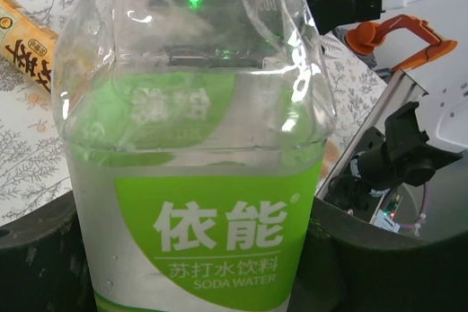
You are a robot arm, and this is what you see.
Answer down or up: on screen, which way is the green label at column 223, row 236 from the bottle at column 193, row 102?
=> down
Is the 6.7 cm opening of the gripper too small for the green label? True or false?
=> False.
